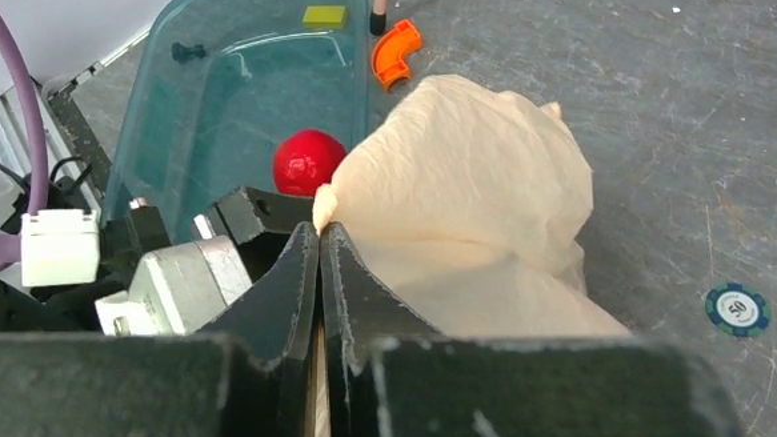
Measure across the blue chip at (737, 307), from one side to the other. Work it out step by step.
Physical size: about 3.6 cm
Edge pixels: (726, 331), (747, 289)
Apparent size = sqrt((747 - 726)^2 + (331 - 289)^2) = 47 px
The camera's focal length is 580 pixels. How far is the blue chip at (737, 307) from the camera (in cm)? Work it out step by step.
Depth = focal length * physical size / apparent size = 580 * 3.6 / 47 = 44.4 cm
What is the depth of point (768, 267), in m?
0.436
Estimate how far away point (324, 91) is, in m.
0.641
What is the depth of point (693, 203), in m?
0.474
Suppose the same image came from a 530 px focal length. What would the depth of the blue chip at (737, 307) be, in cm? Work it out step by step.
Depth = focal length * physical size / apparent size = 530 * 3.6 / 47 = 40.6 cm
